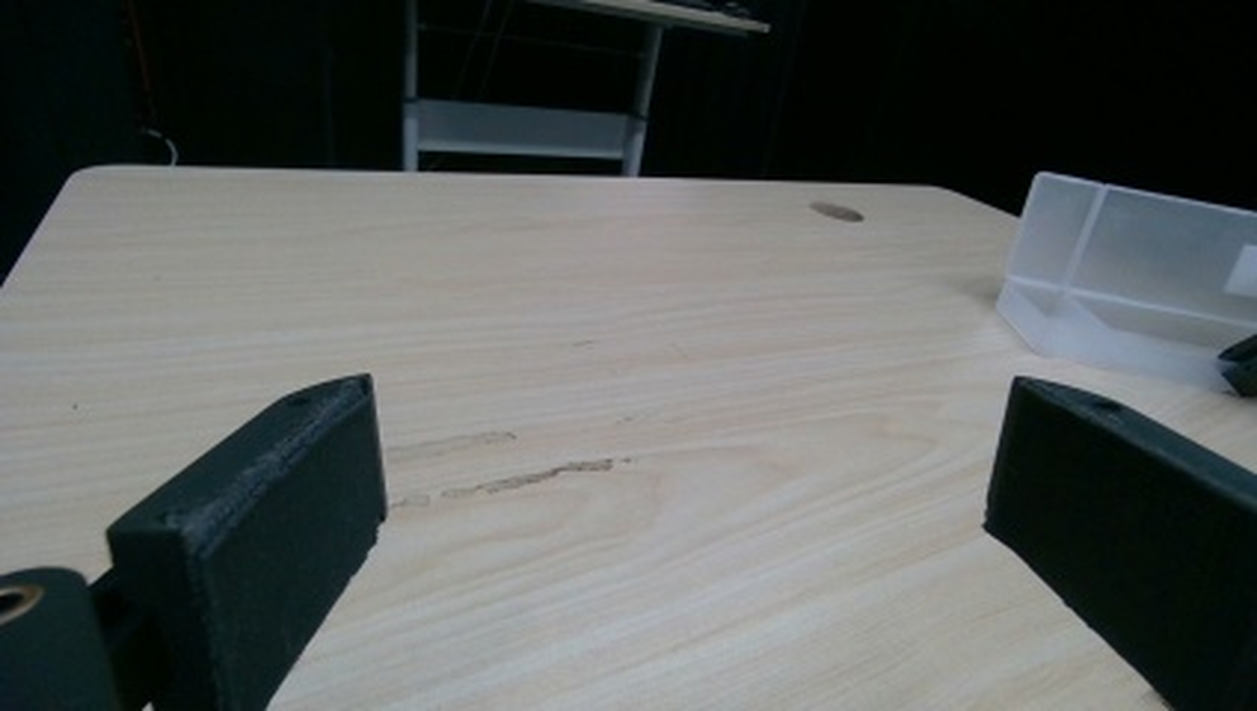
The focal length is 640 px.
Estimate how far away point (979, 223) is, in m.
0.644
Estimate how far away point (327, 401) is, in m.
0.079
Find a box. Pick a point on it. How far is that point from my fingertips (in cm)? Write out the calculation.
Where the fingertips would meet: at (687, 392), depth ≈ 11.2 cm
Box: at (1125, 274), depth ≈ 39.7 cm
Forward = object depth - fingertip depth = 39.7 - 11.2 = 28.5 cm
Right of the fingertips ≈ 30.1 cm
Down from the fingertips ≈ -5.7 cm
Total distance = sqrt(forward^2 + right^2 + down^2) = sqrt(28.5^2 + 30.1^2 + (-5.7)^2) = 41.8 cm
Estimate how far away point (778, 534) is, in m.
0.219
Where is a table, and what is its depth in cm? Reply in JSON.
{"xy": [683, 490], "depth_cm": 23.0}
